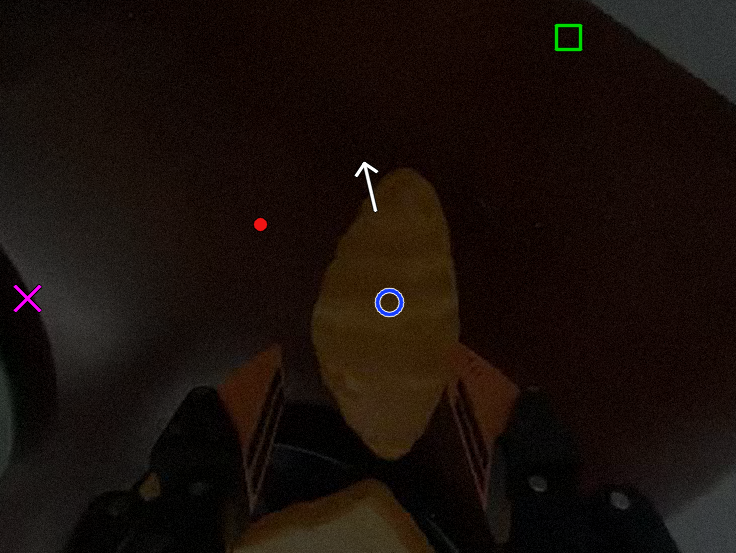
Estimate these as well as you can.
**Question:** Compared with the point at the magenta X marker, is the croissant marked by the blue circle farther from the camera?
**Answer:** No

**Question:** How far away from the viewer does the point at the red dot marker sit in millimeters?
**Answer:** 241

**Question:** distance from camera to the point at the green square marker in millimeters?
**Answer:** 186

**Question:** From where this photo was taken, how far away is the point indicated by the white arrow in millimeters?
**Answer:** 220

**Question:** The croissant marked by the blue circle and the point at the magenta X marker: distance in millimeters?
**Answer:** 240

